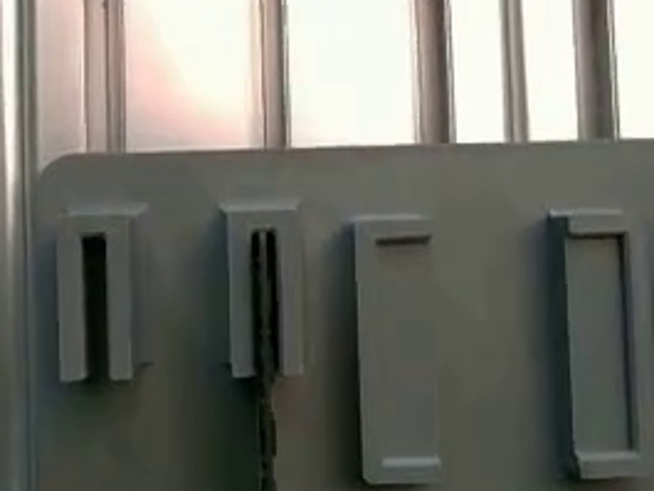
[request] I'd like the distance from the camera to pixel <35, 139>.
A. 227 mm B. 445 mm
[reply] A. 227 mm
[request] Is pixel <186, 423> less than 540 mm from the camera?
A. No B. Yes
[reply] B. Yes
[request] What's the depth to the small gray bracket near <265, 287>?
A. 211 mm B. 135 mm
[reply] A. 211 mm
[request] how far away is pixel <151, 405> from the camera in this shot
A. 381 mm B. 228 mm
[reply] B. 228 mm
[request] How much distance separates the camera from pixel <208, 230>?
A. 100 mm B. 343 mm C. 151 mm D. 227 mm
[reply] D. 227 mm
